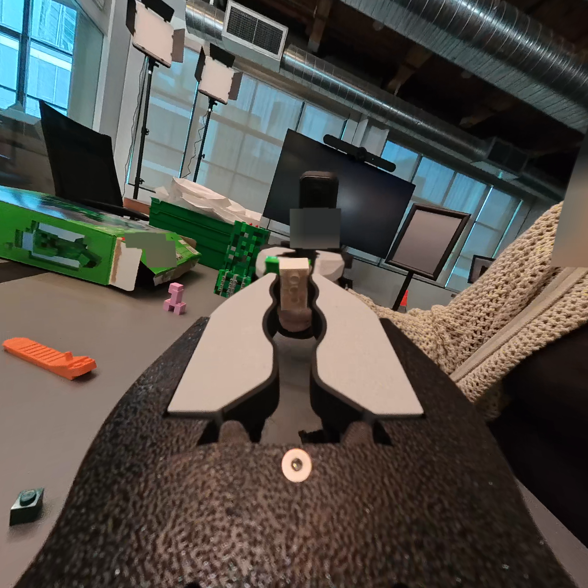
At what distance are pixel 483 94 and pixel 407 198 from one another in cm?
158.9

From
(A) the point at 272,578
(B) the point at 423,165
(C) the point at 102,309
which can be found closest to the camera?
(A) the point at 272,578

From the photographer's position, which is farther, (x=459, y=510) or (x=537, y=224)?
(x=537, y=224)

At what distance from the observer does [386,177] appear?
295.3 centimetres

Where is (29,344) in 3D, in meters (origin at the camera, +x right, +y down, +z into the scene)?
(-0.212, 0.041, 0.198)

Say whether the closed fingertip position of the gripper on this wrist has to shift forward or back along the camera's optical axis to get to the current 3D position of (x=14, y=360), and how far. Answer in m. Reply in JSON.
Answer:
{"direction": "forward", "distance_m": 0.042}

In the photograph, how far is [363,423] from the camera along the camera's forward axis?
0.060m

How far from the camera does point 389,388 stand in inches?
2.72

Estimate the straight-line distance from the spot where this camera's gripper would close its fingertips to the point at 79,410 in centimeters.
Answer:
16.9

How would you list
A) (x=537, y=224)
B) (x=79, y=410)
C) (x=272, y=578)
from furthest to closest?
(x=537, y=224)
(x=79, y=410)
(x=272, y=578)

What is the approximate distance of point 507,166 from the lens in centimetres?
358.3

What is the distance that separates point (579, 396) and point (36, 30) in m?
5.756

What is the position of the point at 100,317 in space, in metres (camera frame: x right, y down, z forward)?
(-0.217, 0.026, 0.277)

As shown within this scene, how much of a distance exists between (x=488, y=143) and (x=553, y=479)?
4.723m

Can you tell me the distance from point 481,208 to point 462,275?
1.268m

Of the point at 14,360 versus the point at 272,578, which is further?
the point at 14,360

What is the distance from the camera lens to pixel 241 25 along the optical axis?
275.6 centimetres

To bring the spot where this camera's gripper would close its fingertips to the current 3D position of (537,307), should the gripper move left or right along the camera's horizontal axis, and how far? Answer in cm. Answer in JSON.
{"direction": "right", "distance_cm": 26.7}

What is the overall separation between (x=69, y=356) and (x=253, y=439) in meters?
0.155

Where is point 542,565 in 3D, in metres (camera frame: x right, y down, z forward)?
(0.041, 0.045, 0.041)

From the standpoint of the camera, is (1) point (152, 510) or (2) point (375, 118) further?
(2) point (375, 118)

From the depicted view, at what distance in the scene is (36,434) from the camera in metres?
0.143

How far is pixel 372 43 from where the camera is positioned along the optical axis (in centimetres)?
299.1

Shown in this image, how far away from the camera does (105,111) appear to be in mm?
3257

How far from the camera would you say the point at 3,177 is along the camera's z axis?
2538 mm

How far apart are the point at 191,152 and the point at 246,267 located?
427.3cm

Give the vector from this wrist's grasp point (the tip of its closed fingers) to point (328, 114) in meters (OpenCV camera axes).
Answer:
(0.543, -2.853, 3.780)
